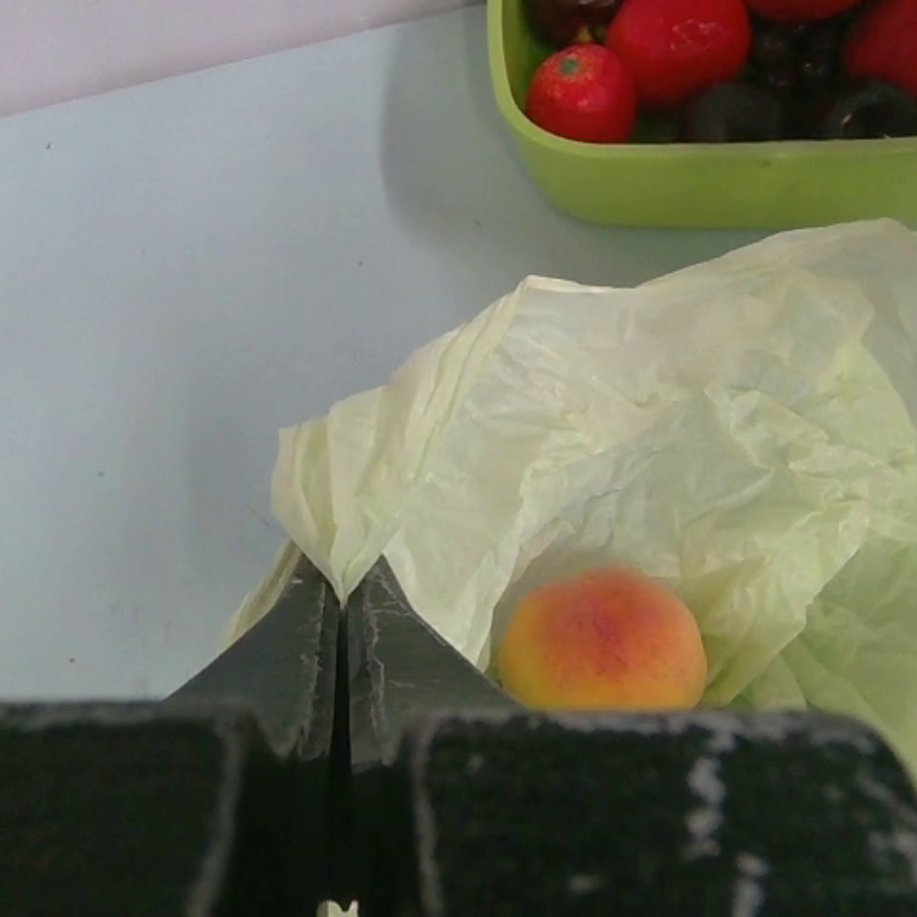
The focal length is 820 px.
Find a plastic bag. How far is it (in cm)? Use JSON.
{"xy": [753, 428], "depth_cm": 31.4}
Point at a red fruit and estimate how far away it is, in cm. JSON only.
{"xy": [579, 96], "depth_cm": 45.7}
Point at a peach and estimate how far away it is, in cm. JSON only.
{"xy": [602, 650], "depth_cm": 30.4}
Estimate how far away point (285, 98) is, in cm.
59.0
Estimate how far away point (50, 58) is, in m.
0.61
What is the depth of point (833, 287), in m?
0.29
